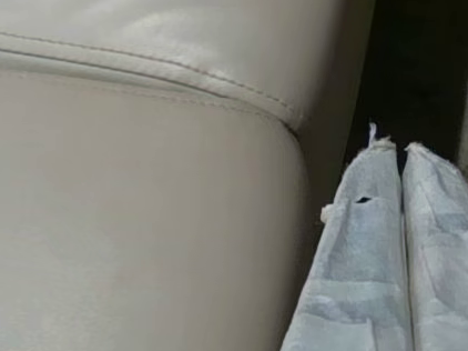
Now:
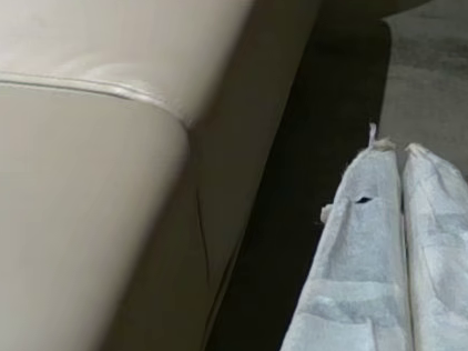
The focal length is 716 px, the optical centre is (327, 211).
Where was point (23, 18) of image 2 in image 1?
out of view
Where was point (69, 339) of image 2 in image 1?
out of view
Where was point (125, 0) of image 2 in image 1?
out of view
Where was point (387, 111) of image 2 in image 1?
out of view
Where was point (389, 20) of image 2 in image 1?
out of view
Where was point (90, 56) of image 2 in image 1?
out of view
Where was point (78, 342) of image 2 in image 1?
out of view
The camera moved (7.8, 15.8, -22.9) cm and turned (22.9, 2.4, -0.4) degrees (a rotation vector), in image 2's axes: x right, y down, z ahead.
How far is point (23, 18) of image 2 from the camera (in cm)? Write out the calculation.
In image 1: out of view, so can't triangulate
Depth by eye ~ 59.5 cm
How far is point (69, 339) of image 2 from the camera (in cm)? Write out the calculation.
In image 1: out of view, so can't triangulate
Depth by eye ~ 37.7 cm
